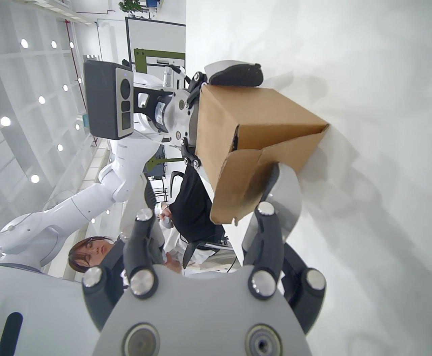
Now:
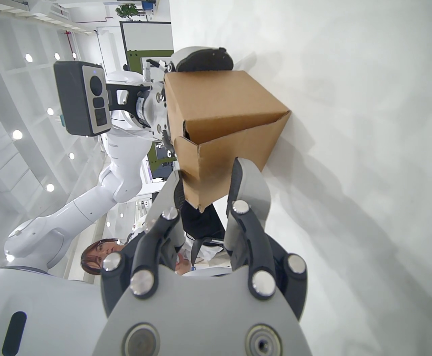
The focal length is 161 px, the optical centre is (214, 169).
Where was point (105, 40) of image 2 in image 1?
[105, 33]
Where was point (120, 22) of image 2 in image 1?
[126, 18]
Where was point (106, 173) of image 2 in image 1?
[107, 171]
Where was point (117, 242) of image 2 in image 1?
[108, 241]
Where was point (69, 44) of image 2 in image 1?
[67, 33]
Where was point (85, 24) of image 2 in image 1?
[86, 14]
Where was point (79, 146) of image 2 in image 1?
[69, 138]
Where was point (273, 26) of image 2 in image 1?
[315, 55]
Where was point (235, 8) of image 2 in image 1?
[271, 29]
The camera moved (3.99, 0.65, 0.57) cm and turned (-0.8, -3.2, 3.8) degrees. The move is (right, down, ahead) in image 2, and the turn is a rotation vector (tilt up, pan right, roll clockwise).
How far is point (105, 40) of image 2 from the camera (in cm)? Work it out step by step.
Match in image 1: (105, 33)
Lens distortion: too large to triangulate
Depth by eye ≈ 392.6 cm
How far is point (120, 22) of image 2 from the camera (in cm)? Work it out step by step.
Match in image 1: (126, 18)
Lens distortion: too large to triangulate
Depth by eye ≈ 105.9 cm
